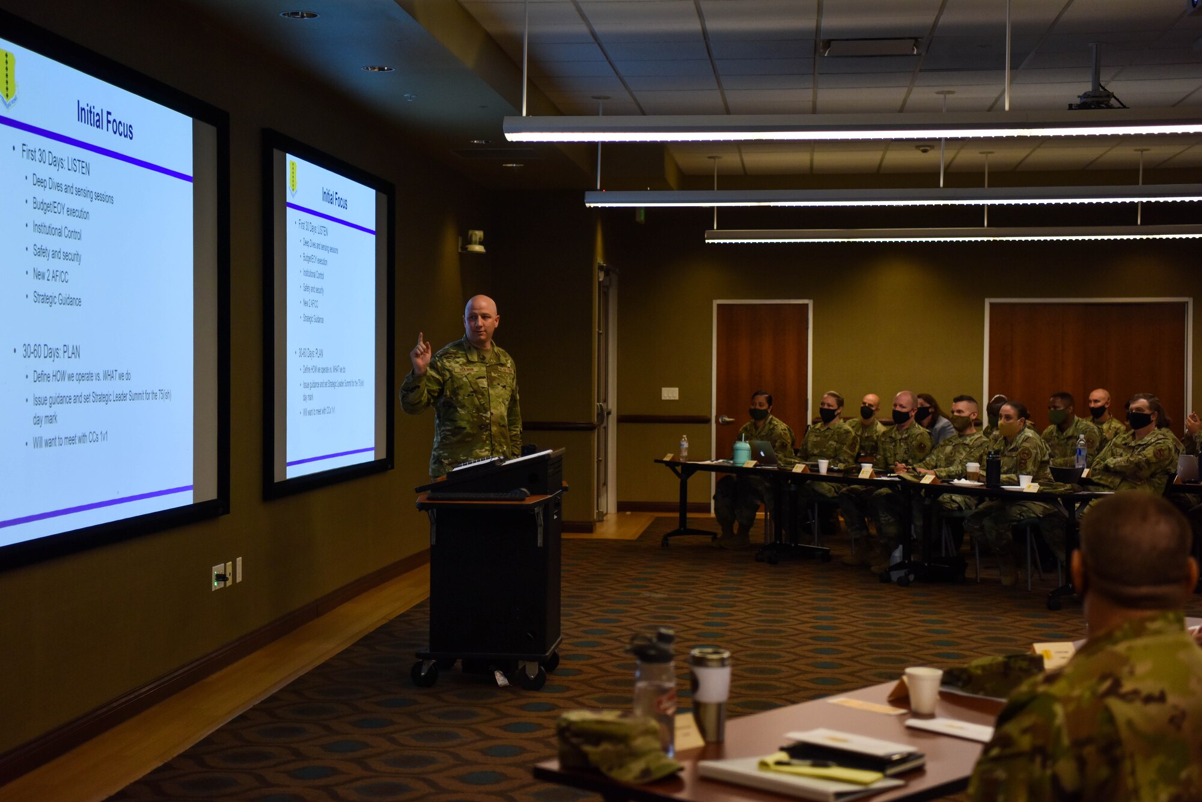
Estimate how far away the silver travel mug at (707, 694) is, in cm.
209.2
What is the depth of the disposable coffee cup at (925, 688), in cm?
230.1
